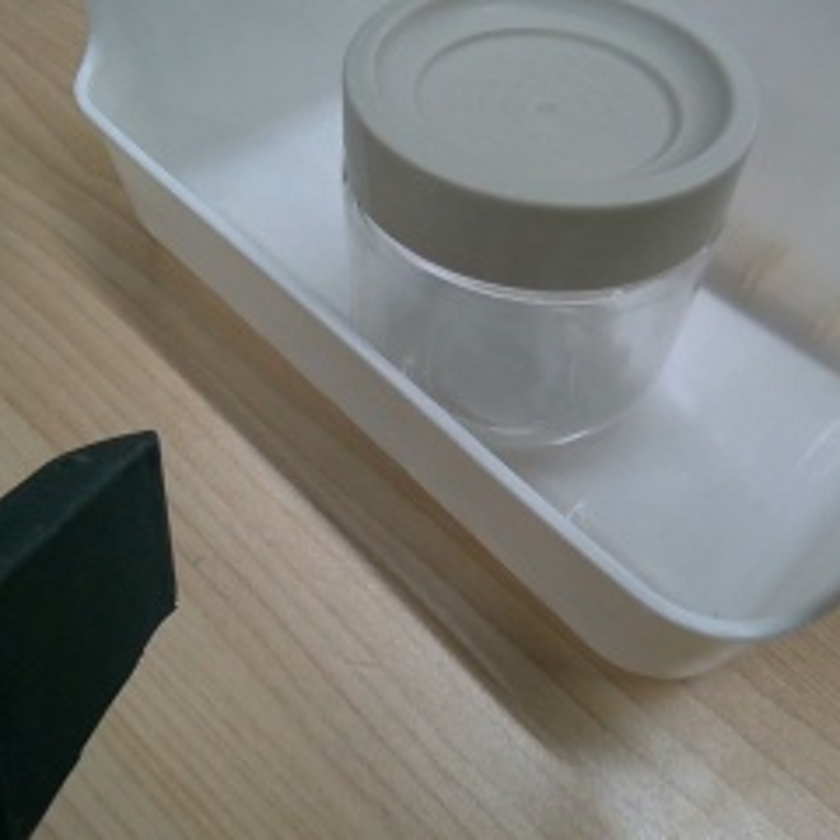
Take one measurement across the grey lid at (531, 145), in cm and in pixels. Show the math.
Actual size ≈ 7.1 cm
Edge pixels: (348, 145), (747, 145)
Size in the image = 747 - 348 = 399 px
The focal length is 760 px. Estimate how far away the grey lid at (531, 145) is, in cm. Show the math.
Depth = focal length × actual size / size in the image = 760 × 7.1 / 399 = 13.5 cm
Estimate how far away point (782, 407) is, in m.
0.213
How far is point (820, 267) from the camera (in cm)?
21.6
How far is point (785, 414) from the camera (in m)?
0.211
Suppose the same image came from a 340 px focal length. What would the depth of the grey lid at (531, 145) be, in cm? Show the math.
Depth = focal length × actual size / size in the image = 340 × 7.1 / 399 = 6.1 cm
